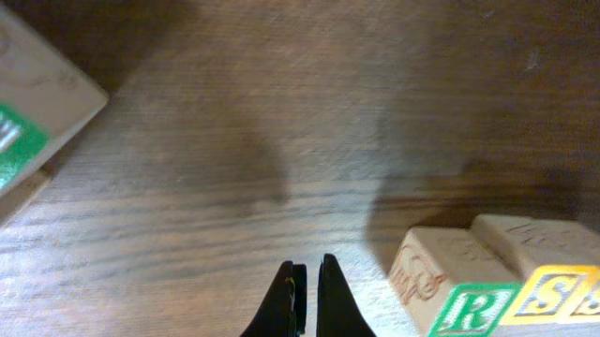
| the point at x=54, y=300 depth (from camera) | 10.6 cm |
| the stray cube seen at x=47, y=94 depth from viewpoint | 6.2 cm |
| depth of the point at x=353, y=224 | 11.8 cm |
| the point at x=460, y=247 or the point at x=285, y=284 in front | the point at x=285, y=284 |
| camera range to the point at x=555, y=157 | 12.4 cm |
